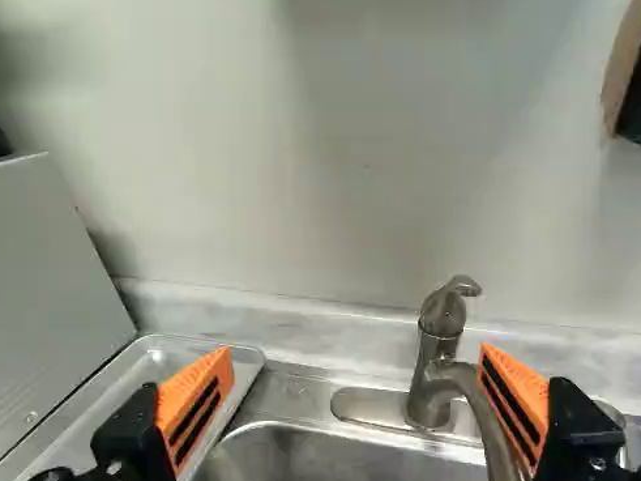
Which sits closer to the camera, point (x=622, y=256) or point (x=243, y=247), in this frame?
Answer:
Point (x=622, y=256)
Length of the straight line joining point (x=594, y=313) and point (x=137, y=258)? Round it. Write numbers in words.
Answer:
Twenty-six inches
So is point (x=137, y=258) further from the camera than 30 inches, would you say? Write 1 for yes and 0 for no.
Answer:
0
Compared with point (x=17, y=94), is point (x=594, y=313) farther from the camera? Write 1 for yes and 0 for no.
Answer:
0
